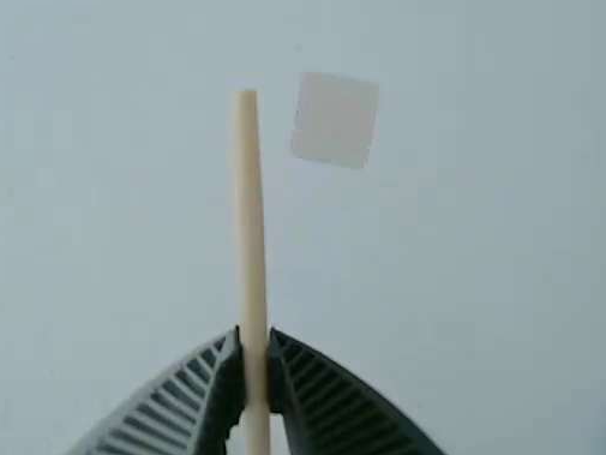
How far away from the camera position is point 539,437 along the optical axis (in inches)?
18.70

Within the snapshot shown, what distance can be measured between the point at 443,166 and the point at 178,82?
0.652 ft

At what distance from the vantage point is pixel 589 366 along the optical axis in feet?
1.585

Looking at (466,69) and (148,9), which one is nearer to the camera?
(148,9)

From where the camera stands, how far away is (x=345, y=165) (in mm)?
378

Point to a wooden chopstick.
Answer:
(245, 197)

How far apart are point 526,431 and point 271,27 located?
391 millimetres

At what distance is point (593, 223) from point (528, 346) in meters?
0.117

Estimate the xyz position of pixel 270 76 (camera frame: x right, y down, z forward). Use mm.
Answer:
(-21, -97, 352)

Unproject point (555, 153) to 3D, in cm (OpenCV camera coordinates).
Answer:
(20.1, -5.9, 43.8)

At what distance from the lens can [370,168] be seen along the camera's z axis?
1.264 ft

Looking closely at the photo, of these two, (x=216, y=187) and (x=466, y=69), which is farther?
(x=466, y=69)

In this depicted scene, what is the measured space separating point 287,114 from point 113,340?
18.2cm

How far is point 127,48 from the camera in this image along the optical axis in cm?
32.1

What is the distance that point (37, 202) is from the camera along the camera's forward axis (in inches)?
12.33

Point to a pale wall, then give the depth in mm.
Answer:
(495, 197), 424 mm

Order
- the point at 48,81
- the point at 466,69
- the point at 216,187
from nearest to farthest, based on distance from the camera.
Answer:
the point at 48,81 → the point at 216,187 → the point at 466,69

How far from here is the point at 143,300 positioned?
341 millimetres

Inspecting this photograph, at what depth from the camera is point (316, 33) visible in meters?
0.360
